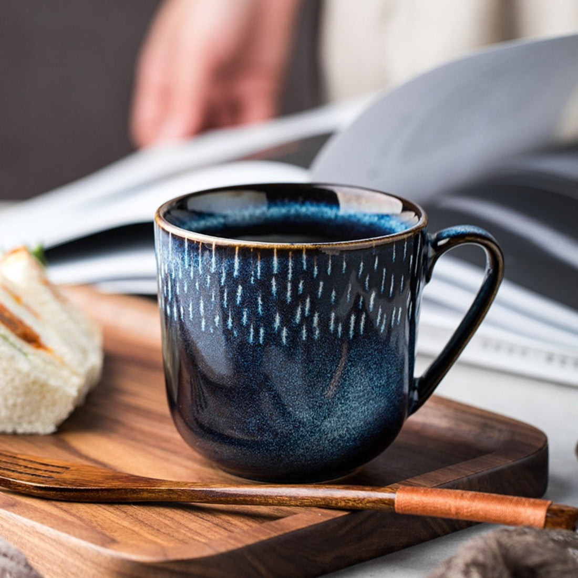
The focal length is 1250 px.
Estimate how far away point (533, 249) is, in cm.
58.0
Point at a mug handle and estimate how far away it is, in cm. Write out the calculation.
Location: (474, 310)
Edges: (414, 412), (478, 228)
Size in the image = √((478 − 414)² + (412 − 228)²) = 195 px
Physical size ≈ 6.4 cm
Distance from the camera = focal length × physical size ÷ size in the image = 1250 × 6.4 ÷ 195 = 41.0 cm
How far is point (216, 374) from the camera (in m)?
0.397
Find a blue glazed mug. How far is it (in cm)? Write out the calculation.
Location: (299, 322)
Edges: (172, 415), (475, 227)
Size in the image = √((475 − 172)² + (415 − 227)²) = 357 px
Physical size ≈ 11.3 cm
Distance from the camera = focal length × physical size ÷ size in the image = 1250 × 11.3 ÷ 357 = 39.6 cm
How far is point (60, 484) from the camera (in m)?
0.398
